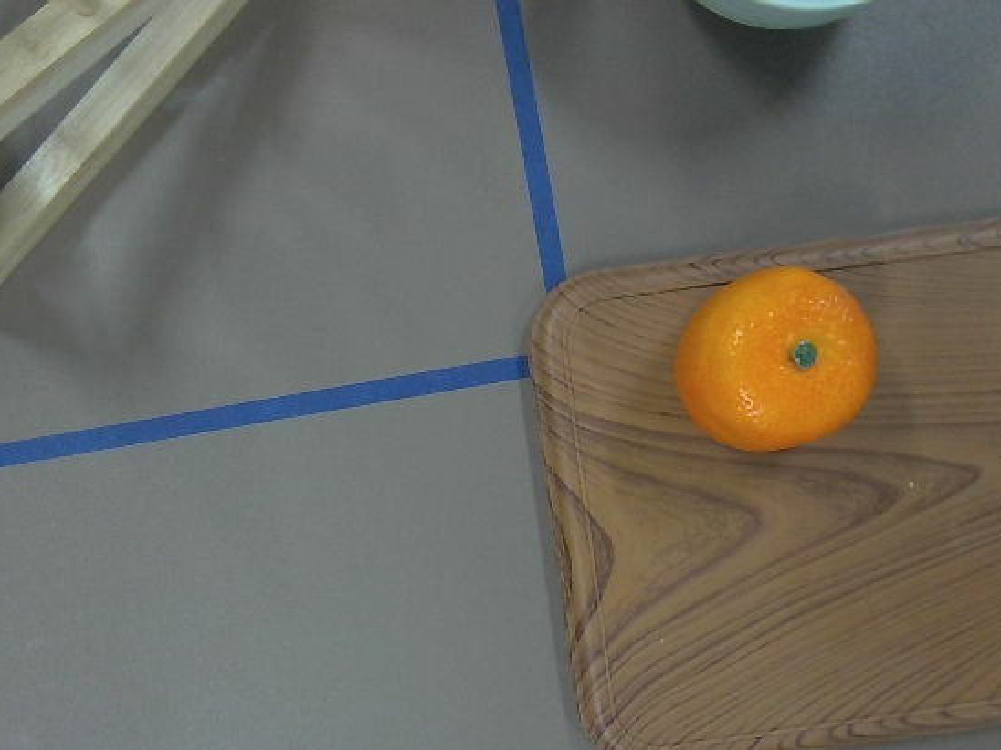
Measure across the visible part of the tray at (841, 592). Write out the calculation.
Actual size ≈ 21.1 cm
Opposite edges: (788, 250), (852, 742)
Apparent size = √((852 − 788)² + (742 − 250)²) = 496 px
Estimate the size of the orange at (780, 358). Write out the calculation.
Actual size ≈ 7.1 cm
Opposite edges: (676, 358), (875, 358)
Apparent size = 875 − 676 = 199 px
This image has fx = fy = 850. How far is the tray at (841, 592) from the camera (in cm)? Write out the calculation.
Depth = focal length × actual size ÷ apparent size = 850 × 21.1 ÷ 496 = 36.2 cm
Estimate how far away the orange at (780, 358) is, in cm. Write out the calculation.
Depth = focal length × actual size ÷ apparent size = 850 × 7.1 ÷ 199 = 30.3 cm
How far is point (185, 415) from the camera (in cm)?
37.0
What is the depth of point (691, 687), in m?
0.359
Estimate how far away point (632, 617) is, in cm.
35.9
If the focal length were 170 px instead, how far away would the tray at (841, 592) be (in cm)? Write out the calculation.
Depth = focal length × actual size ÷ apparent size = 170 × 21.1 ÷ 496 = 7.2 cm
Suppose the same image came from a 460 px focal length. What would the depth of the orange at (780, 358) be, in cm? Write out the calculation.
Depth = focal length × actual size ÷ apparent size = 460 × 7.1 ÷ 199 = 16.4 cm
